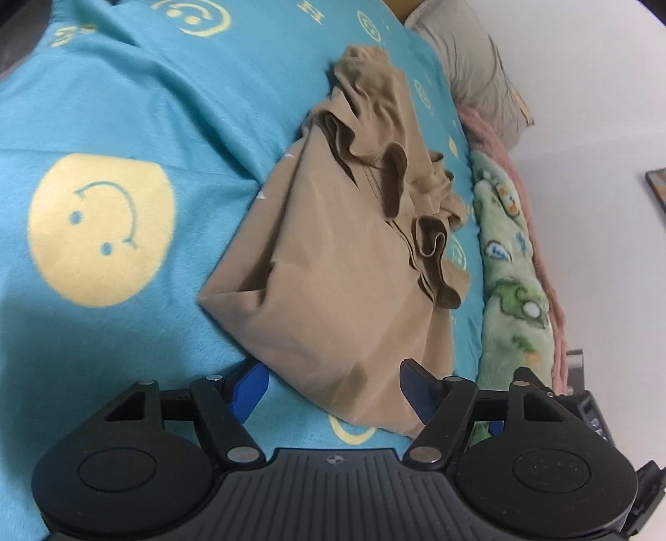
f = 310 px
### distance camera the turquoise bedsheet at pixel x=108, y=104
106 millimetres.

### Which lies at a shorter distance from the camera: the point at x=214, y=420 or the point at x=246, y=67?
The point at x=214, y=420.

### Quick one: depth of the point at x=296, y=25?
251 millimetres.

